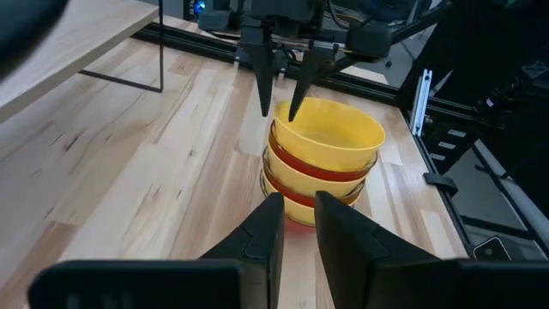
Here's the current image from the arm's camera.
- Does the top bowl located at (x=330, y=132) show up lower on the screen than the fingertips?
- No.
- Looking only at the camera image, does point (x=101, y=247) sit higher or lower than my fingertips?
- Lower.
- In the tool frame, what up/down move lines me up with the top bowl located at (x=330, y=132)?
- Down 3.1 cm.
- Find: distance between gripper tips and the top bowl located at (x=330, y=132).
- 23.8 cm.
